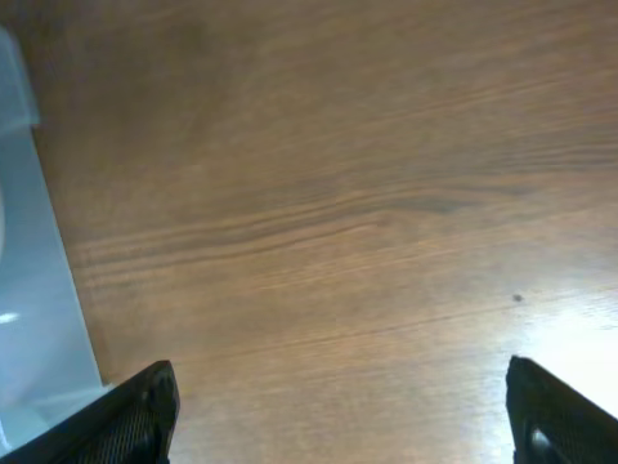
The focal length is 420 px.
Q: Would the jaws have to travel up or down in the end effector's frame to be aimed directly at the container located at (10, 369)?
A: down
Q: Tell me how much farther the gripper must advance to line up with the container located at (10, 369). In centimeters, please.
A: 17.5 centimeters
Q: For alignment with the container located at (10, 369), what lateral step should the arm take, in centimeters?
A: 25.2 centimeters to the left
